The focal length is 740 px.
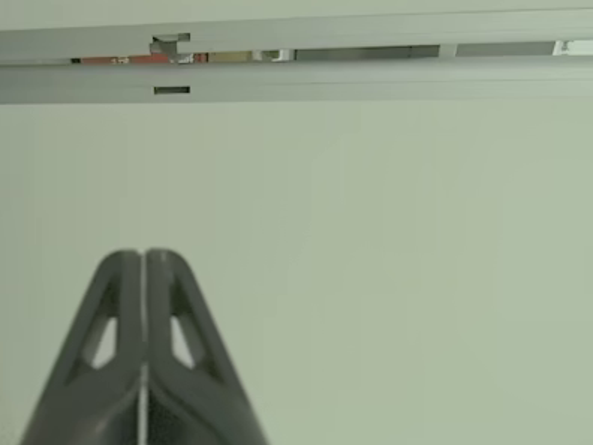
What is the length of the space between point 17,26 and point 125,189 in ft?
0.67

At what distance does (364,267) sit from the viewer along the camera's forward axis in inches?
33.65

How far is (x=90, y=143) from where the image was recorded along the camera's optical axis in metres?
0.72

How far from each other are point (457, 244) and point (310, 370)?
0.24 m

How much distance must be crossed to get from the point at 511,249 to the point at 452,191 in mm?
101

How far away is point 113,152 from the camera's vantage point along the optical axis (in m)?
0.73

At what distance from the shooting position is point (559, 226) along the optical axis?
0.84 m

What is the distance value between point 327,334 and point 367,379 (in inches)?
3.62

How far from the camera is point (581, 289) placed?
0.89m

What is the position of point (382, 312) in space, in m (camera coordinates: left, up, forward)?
(-0.097, -0.104, 0.892)

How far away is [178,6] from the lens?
656 millimetres

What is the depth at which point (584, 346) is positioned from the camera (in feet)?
3.08

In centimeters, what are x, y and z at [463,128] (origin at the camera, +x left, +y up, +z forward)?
(-15.9, 9.3, 77.4)

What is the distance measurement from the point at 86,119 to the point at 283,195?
0.733 ft

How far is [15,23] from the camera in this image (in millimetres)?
640

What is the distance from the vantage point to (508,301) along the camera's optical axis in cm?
89.3

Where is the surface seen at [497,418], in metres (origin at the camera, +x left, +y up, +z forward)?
(-0.249, -0.248, 0.996)
